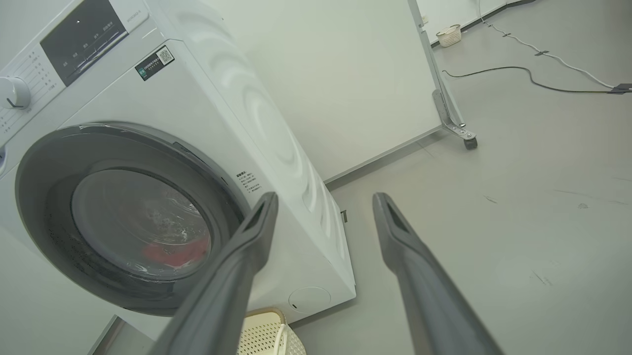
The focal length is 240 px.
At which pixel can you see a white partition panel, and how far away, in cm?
(345, 74), 87.2 cm

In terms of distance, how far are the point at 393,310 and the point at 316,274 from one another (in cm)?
19.0

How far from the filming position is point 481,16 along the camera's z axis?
7.130 ft

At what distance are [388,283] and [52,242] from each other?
0.738 metres

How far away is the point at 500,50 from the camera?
142.7 cm

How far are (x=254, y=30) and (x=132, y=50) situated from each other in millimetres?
551

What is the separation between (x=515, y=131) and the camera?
807mm

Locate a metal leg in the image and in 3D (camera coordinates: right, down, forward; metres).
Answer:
(446, 111), at (0.518, -0.249, 0.940)

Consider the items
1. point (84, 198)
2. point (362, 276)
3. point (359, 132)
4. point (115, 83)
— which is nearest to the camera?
point (115, 83)

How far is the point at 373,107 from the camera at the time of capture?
0.929 metres

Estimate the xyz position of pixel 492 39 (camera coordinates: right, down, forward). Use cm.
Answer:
(125.0, -95.0, 164.8)

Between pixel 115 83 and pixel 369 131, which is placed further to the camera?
pixel 369 131

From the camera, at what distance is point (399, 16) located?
0.795 meters

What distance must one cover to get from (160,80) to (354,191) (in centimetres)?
79.2

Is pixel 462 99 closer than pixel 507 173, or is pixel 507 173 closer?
pixel 507 173

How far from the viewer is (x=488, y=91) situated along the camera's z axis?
43.88 inches

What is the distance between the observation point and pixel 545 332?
0.372 meters

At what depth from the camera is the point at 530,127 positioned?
779mm

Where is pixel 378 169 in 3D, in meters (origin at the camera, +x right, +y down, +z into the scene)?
(0.282, -0.025, 1.060)
